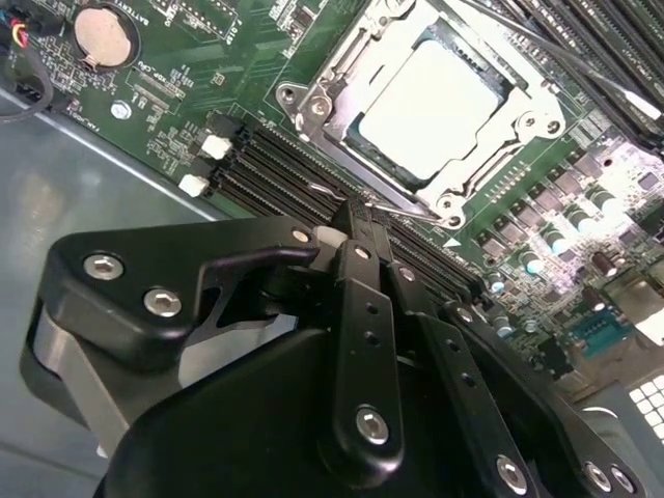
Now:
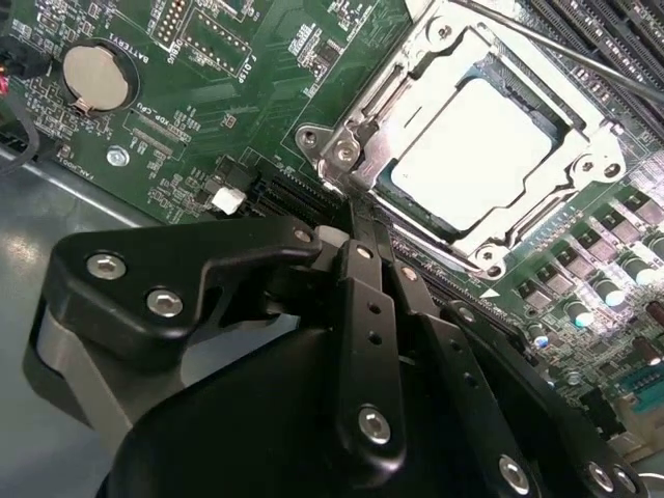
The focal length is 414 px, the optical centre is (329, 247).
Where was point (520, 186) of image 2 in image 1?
[473, 139]
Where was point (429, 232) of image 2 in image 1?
[394, 182]
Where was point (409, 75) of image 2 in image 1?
[372, 37]
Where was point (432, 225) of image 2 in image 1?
[397, 176]
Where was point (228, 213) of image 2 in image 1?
[217, 158]
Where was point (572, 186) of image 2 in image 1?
[518, 140]
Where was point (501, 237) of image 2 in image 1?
[459, 188]
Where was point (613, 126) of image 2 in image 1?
[550, 85]
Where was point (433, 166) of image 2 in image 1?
[395, 120]
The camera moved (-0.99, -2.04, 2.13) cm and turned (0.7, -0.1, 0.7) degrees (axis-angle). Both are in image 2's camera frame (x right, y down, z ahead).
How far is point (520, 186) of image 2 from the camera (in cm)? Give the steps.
Same point in image 1: (473, 139)
Lens distortion: small
Without the rotation = (473, 139) rotated by (-0.7, 0.1, -0.7) degrees = (472, 143)
Shift in x = 472 − 520 = -48 px
Pixels from centre = 472 − 329 = 143 px
Depth = (focal length × move right − pixels from centre × move ahead) / shift = (414 × (-0.99) − 143 × 2.13) / (-48) = (-409.86 − 304.59) / (-48) = -714.45 / (-48) = 14.9 cm
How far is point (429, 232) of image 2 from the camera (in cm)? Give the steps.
Same point in image 1: (394, 182)
Lens distortion: small
Without the rotation = (394, 182) rotated by (-0.7, 0.1, -0.7) degrees = (394, 186)
Shift in y = 186 − 232 = -46 px
Pixels from centre = 186 − 247 = -61 px
Depth = (focal length × move down − pixels from centre × move ahead) / shift = (414 × (-2.04) − (-61) × 2.13) / (-46) = (-844.56 − (-129.93)) / (-46) = -714.63 / (-46) = 15.5 cm
